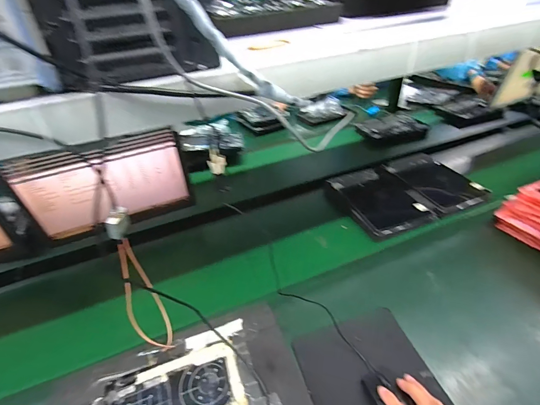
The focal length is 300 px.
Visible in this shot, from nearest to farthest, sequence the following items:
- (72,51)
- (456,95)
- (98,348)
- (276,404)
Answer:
(72,51) < (276,404) < (98,348) < (456,95)

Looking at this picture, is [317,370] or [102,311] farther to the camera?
[102,311]

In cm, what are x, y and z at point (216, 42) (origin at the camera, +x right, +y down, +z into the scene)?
(-5.7, -17.1, 32.1)

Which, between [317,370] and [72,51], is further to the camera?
[317,370]

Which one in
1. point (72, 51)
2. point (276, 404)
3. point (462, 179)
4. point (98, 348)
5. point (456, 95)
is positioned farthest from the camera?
point (456, 95)

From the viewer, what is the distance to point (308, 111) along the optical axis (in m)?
1.365

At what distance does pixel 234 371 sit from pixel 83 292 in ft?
1.770

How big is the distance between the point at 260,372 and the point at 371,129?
991mm

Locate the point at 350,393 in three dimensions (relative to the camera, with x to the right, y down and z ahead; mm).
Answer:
(126, 301, 476)

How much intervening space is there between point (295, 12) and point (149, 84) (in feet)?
1.264

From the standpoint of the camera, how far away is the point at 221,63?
1.280 ft

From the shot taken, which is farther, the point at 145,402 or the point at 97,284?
the point at 97,284

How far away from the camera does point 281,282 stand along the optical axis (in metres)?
0.631

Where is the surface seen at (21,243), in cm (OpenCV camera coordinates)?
(-62.0, 10.1, 74.7)

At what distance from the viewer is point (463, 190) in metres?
0.834

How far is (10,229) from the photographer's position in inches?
28.27

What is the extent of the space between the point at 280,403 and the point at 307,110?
1173 millimetres

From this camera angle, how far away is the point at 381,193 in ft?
2.819

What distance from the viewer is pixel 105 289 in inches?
32.89

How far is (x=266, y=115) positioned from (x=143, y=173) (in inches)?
27.24

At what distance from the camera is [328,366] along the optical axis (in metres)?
0.507

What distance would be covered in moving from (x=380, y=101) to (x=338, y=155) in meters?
0.387

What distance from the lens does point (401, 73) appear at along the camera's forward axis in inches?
18.19
